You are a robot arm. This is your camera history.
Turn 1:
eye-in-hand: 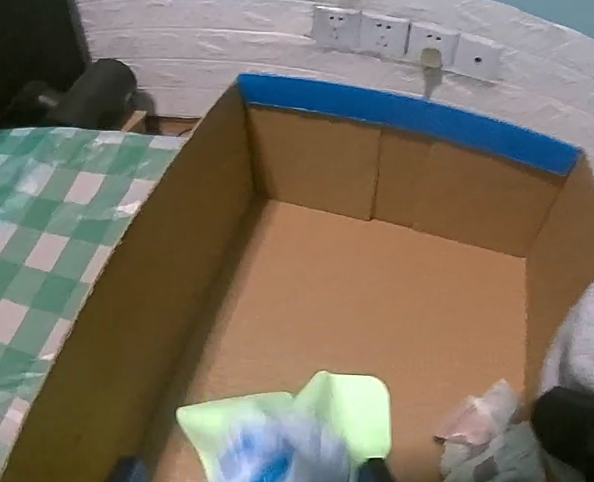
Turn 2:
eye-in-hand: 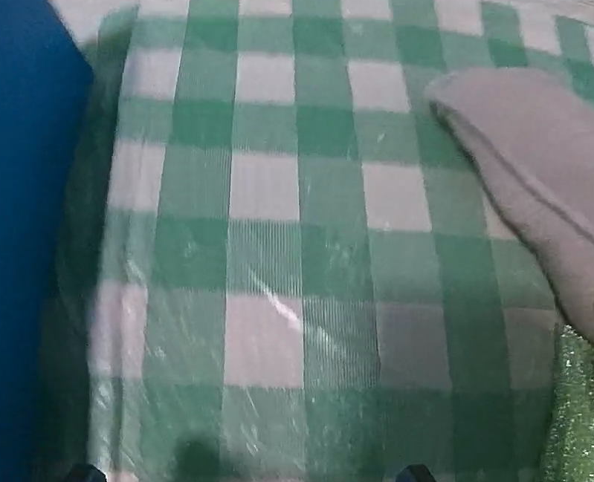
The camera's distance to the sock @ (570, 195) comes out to 172 millimeters.
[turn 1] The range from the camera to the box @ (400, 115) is 272 millimeters.
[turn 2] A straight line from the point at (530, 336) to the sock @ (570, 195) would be 64 millimeters long.
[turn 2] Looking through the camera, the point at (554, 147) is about 182 millimeters away.
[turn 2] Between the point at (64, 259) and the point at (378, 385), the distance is 142 millimeters.
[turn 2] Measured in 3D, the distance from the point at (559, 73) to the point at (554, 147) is 112 millimeters.
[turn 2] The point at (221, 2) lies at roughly 250 millimeters from the camera.
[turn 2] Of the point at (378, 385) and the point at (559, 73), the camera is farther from the point at (559, 73).
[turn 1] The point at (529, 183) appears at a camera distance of 271 millimeters.
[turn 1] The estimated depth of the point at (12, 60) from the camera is 678 millimeters.
